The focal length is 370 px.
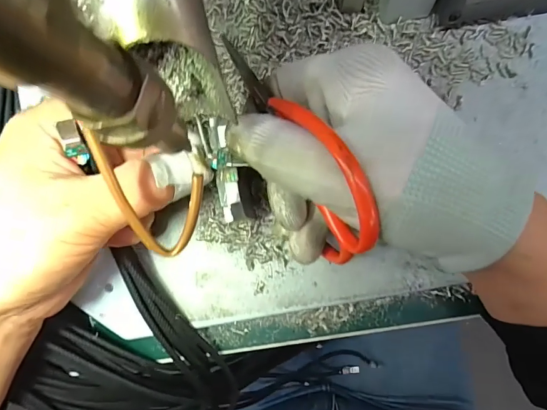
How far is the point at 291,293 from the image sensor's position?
21.2 cm

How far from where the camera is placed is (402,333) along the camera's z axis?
1.285 feet

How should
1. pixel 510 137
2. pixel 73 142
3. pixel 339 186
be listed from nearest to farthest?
1. pixel 339 186
2. pixel 73 142
3. pixel 510 137

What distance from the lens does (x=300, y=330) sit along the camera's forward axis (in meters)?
0.222

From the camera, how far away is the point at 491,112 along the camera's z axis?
0.207 metres

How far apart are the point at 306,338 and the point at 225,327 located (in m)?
0.050

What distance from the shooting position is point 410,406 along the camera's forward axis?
0.374m

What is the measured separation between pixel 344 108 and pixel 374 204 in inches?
1.65

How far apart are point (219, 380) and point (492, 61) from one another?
0.825ft

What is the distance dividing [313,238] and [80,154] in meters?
0.108

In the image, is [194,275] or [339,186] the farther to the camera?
[194,275]

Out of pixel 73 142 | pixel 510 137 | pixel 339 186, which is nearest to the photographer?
pixel 339 186

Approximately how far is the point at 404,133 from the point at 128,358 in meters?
0.205

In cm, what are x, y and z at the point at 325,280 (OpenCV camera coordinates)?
(3.0, 4.4, 21.0)

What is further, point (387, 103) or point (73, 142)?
point (73, 142)

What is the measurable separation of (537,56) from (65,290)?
0.274 meters

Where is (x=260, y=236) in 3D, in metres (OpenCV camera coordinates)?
(-0.007, 0.019, 0.215)

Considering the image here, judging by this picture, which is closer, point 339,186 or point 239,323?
point 339,186

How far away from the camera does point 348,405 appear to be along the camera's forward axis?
37.1 centimetres

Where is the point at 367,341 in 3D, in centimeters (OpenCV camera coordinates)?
(10.7, 15.6, 40.2)

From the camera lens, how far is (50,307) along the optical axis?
17.5 centimetres

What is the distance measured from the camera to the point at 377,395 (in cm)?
38.7

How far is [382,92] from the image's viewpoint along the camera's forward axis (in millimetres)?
142
